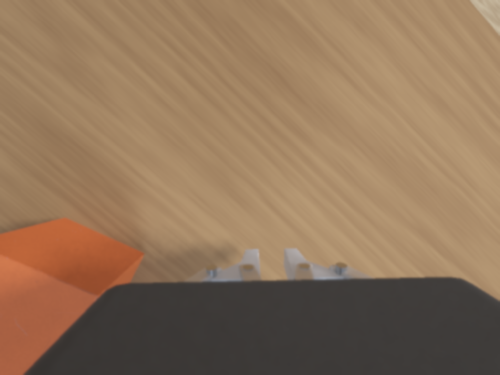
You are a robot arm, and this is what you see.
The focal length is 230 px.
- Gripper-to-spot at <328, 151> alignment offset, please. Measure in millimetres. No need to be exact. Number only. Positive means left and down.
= -39, -53
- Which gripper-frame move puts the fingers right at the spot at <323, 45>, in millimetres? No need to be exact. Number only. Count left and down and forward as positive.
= -35, -117, +46
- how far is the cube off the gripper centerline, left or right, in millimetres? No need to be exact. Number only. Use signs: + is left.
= +86
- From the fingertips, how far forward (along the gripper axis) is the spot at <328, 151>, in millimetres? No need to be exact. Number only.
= 38
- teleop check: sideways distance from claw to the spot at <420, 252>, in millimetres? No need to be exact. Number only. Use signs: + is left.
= -104
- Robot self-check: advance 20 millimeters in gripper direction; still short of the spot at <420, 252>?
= Yes
